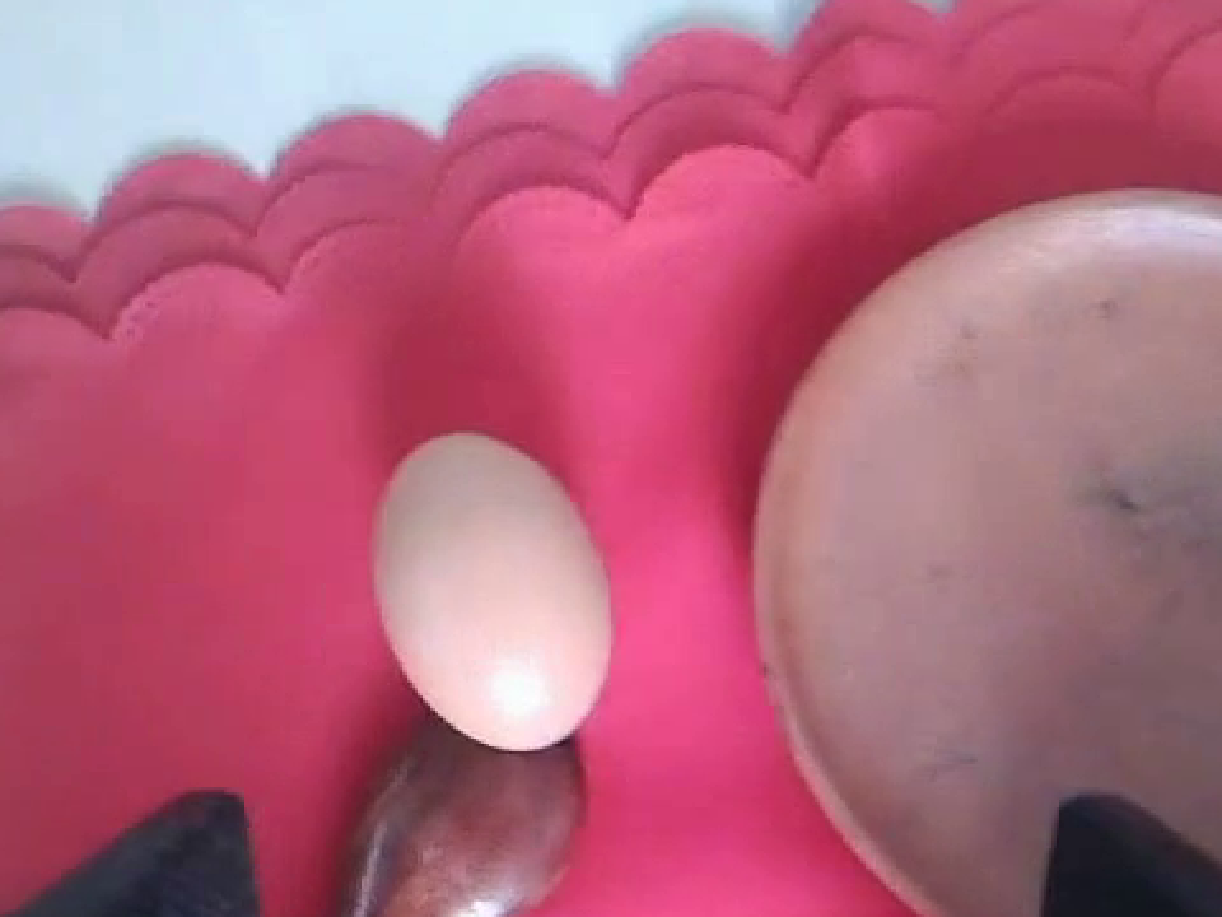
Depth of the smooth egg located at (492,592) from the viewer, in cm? 21.3 centimeters
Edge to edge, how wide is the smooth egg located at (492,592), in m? 0.041 meters
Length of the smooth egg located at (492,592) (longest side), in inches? 2.3 inches
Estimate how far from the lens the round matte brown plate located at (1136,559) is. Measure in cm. 24.2 centimeters
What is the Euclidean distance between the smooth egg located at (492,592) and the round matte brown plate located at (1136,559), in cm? 12.4 centimeters
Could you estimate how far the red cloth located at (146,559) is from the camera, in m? 0.253 meters
